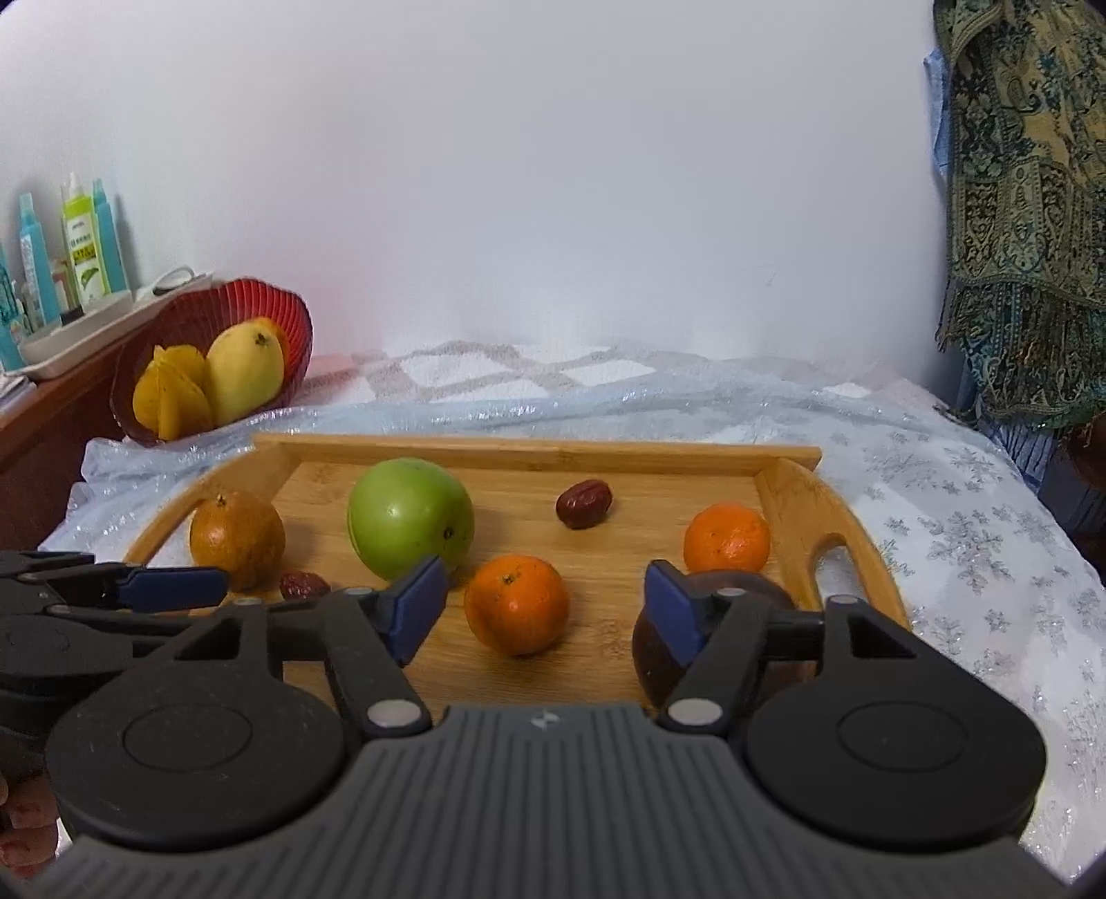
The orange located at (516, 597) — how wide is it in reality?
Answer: 42 millimeters.
